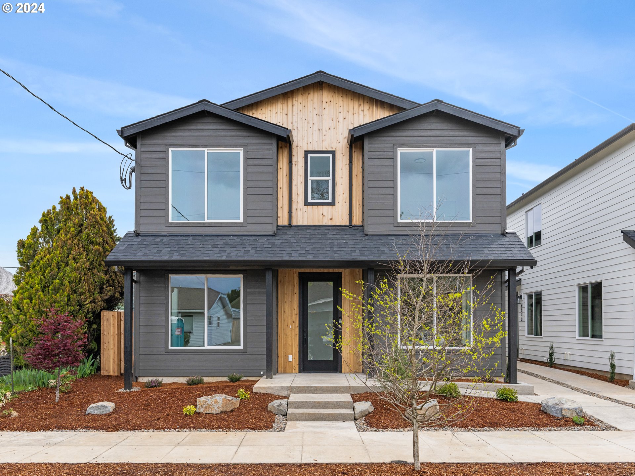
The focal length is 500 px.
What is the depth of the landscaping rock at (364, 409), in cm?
808.6
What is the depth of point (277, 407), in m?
8.289
